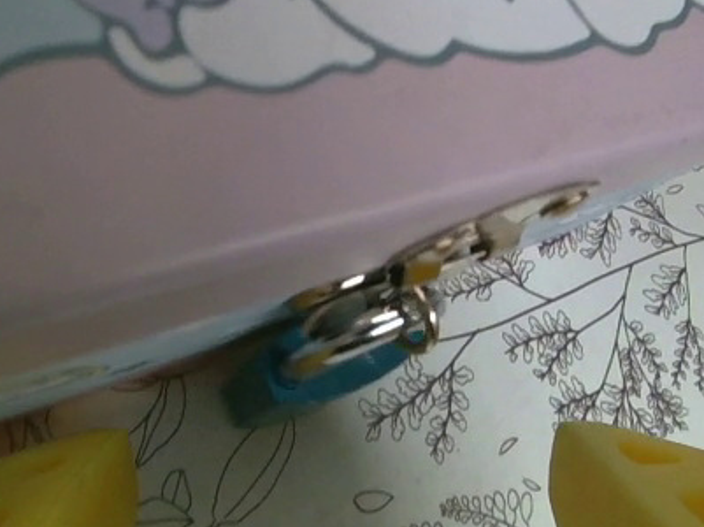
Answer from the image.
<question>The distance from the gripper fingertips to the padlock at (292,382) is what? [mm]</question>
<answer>around 14 millimetres</answer>
